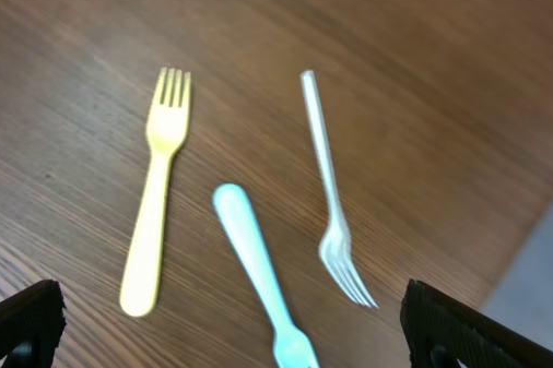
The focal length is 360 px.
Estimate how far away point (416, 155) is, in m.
0.266
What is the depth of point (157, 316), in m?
0.231
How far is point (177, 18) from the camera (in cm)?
25.0
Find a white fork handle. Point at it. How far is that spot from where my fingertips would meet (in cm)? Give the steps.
Where the fingertips would meet: at (231, 298), depth ≈ 9.5 cm
White fork handle: at (230, 199), depth ≈ 23.8 cm
Ahead = object depth - fingertip depth = 23.8 - 9.5 = 14.3 cm
Right of the fingertips ≈ -0.2 cm
Down from the fingertips ≈ -1.6 cm
Total distance = √(ahead² + right² + down²) = √(14.3² + (-0.2)² + (-1.6)²) = 14.4 cm
